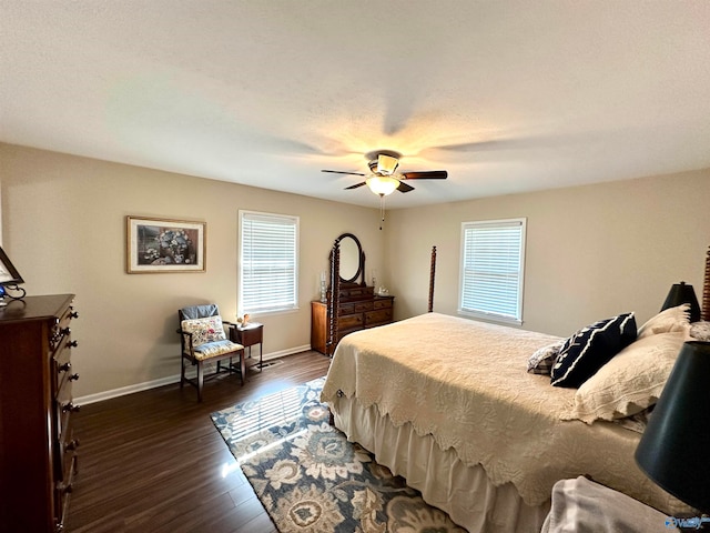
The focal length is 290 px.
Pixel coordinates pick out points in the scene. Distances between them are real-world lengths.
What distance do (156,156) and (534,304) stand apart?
480 centimetres

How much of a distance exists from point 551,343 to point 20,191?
487 centimetres

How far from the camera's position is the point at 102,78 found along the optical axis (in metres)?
1.55

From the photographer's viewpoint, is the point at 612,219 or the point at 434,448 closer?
the point at 434,448

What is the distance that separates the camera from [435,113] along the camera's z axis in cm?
186

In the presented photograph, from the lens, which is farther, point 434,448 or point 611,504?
point 434,448

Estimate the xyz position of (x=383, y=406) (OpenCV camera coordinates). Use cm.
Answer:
(21, 104, 214)

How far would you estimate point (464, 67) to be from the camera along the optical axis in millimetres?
1399

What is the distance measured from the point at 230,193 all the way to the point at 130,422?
268 cm

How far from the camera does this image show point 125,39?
127 cm

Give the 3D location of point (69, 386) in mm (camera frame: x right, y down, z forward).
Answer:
(-1820, 767, 1831)

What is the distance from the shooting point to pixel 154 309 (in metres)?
3.30

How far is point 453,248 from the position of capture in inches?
188

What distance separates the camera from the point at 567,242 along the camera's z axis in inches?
143

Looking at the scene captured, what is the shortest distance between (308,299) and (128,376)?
7.94ft

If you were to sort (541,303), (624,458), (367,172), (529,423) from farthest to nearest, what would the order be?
1. (541,303)
2. (367,172)
3. (529,423)
4. (624,458)

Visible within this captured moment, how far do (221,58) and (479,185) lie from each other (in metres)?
3.19

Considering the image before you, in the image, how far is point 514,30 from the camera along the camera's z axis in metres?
1.17

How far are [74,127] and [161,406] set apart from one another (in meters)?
2.59

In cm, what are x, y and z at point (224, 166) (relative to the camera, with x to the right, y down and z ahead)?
(-138, -106, 304)

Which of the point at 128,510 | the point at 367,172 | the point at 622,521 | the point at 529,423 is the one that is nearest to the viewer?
the point at 622,521

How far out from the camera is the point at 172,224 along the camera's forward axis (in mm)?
3348
